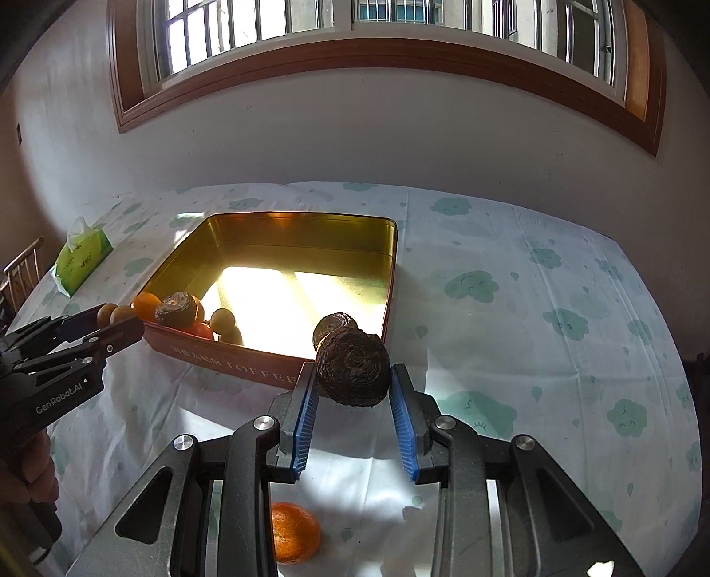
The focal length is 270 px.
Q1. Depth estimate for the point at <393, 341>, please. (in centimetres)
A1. Approximately 23 centimetres.

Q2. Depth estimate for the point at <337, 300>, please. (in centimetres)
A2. Somewhere near 26 centimetres.

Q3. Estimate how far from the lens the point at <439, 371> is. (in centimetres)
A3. About 21 centimetres from the camera.

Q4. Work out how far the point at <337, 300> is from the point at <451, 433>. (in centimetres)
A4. Somewhere around 20 centimetres.

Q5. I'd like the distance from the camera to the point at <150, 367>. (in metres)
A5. 0.21 metres from the camera.

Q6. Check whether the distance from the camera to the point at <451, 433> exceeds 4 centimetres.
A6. Yes.

